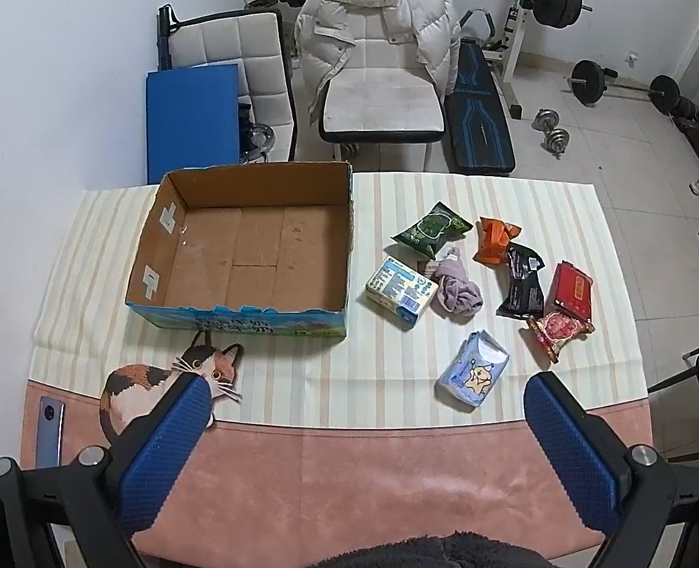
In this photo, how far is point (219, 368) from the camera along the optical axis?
23.36 inches

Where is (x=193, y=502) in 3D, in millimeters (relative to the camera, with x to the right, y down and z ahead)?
(-256, 356, 493)

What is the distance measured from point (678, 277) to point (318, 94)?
6.433 ft

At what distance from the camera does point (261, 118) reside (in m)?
1.33

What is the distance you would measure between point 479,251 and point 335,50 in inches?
46.15

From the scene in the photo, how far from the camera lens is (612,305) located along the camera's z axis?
1.971 ft

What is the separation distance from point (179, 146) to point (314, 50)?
28.01 inches

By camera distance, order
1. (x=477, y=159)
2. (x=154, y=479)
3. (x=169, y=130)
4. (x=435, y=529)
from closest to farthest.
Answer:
(x=154, y=479), (x=435, y=529), (x=169, y=130), (x=477, y=159)

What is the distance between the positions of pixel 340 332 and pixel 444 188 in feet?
1.22

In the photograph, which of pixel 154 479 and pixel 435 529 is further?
pixel 435 529

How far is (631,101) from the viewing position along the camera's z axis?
6.212 ft

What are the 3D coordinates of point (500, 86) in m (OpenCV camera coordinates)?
(0.909, -1.188, 1.892)

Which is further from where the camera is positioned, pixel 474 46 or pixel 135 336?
pixel 474 46

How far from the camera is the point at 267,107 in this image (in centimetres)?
128.8

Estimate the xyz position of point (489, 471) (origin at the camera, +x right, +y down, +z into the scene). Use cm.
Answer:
(21.3, 29.8, 50.1)

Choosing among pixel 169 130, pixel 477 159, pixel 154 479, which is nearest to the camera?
pixel 154 479

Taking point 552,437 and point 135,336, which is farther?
point 135,336

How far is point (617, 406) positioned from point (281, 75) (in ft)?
4.52

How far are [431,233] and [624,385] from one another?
47.1 centimetres

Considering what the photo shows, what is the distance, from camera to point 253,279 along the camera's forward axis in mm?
651

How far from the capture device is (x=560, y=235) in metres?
0.67

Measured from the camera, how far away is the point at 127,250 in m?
0.69

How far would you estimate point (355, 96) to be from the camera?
1.34 metres
